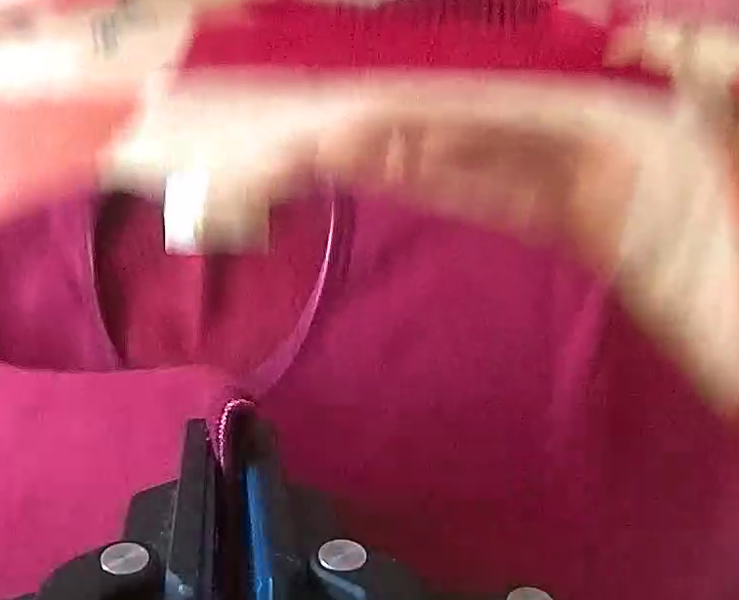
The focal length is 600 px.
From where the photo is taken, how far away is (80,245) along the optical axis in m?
0.241

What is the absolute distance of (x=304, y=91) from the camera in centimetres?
30.2

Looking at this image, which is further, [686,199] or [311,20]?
[311,20]

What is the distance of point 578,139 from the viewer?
0.272 meters

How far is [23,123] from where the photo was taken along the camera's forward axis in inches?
11.63

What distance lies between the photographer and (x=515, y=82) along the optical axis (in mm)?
309

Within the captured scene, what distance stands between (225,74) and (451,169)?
0.149m

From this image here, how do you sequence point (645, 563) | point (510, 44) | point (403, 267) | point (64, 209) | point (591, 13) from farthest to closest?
point (591, 13) → point (510, 44) → point (64, 209) → point (403, 267) → point (645, 563)

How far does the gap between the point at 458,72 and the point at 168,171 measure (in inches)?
6.48

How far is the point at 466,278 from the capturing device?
0.706ft

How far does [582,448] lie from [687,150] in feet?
0.579

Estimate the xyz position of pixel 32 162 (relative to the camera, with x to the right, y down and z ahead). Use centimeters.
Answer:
(-17.4, -7.4, 27.6)

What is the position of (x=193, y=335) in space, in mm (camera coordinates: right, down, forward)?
(-69, 14, 230)

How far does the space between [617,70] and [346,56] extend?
16.7cm

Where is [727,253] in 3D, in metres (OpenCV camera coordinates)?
(0.170, -0.020, 0.245)

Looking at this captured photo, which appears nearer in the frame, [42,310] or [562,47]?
[42,310]

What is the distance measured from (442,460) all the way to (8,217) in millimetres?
223

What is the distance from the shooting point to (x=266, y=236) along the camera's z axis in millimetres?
234

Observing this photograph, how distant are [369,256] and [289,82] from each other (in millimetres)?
138

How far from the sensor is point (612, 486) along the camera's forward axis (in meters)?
0.186

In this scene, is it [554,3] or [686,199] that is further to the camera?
[554,3]

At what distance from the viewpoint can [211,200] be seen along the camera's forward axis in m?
0.232

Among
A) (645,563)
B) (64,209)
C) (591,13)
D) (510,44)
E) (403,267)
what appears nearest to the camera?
(645,563)
